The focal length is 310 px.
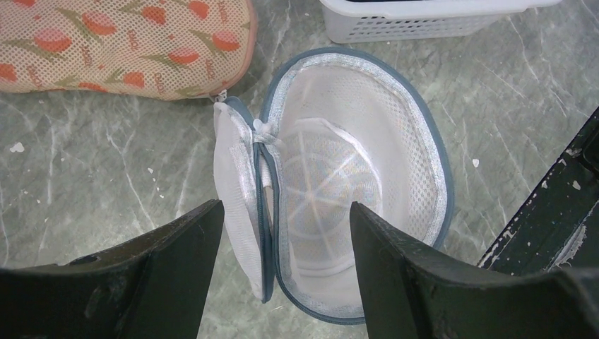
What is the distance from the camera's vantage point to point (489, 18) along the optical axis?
33.3cm

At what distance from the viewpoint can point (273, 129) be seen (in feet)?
0.634

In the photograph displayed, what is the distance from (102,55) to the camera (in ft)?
0.985

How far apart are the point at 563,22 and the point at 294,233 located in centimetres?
46.8

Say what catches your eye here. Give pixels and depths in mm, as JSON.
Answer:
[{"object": "laundry bag", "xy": [368, 177], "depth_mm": 343}]

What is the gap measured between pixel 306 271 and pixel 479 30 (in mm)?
381

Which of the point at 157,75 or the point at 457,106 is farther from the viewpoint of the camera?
the point at 457,106

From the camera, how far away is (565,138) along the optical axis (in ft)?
1.245

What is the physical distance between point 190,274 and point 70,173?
288 mm

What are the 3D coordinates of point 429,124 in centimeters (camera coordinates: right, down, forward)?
(9.3, -3.3, 21.6)

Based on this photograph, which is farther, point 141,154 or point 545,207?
point 545,207

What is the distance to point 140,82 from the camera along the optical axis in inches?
11.78

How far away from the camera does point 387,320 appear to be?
88 millimetres

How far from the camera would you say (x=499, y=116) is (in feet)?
1.234

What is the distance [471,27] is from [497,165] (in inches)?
6.57

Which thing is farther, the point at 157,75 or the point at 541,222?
the point at 541,222

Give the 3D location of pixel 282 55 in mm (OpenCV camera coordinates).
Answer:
(-19, -139, 364)

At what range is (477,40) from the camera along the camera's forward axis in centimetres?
39.6
